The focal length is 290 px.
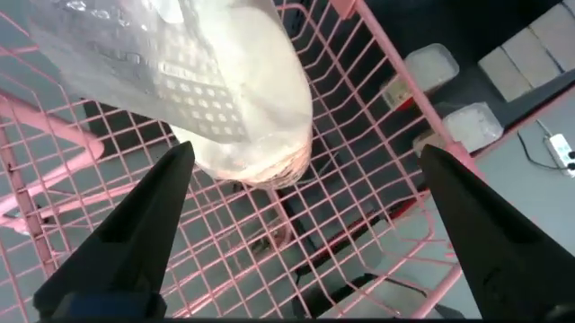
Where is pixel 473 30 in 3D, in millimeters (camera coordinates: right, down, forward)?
(392, -282, 605)

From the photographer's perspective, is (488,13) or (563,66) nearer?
(563,66)

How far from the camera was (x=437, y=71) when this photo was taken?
1.453 ft

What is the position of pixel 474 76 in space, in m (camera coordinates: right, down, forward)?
(0.373, -0.175, 0.574)

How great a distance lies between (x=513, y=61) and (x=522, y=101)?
0.101 meters

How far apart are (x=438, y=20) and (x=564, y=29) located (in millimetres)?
204

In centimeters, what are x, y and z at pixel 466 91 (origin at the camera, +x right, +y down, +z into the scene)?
(34.5, -14.2, 55.6)

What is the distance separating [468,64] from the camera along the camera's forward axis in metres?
0.580

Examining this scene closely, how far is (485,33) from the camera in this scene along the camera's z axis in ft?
2.001

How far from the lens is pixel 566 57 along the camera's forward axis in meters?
0.470

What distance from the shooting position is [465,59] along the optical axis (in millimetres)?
582

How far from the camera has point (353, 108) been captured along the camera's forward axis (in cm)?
47.9

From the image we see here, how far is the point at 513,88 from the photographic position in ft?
1.814

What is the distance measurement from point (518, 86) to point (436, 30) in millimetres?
188

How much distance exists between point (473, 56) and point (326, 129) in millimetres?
371

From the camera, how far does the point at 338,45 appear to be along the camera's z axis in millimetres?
519

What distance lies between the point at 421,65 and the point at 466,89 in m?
0.189

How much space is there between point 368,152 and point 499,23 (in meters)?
0.491

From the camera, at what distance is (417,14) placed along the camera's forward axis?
0.581 meters
